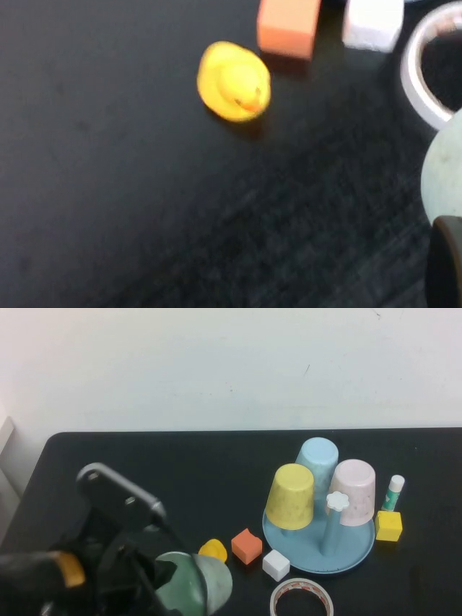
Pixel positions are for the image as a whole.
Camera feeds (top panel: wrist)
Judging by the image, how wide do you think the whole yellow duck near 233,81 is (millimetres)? approx. 49 millimeters
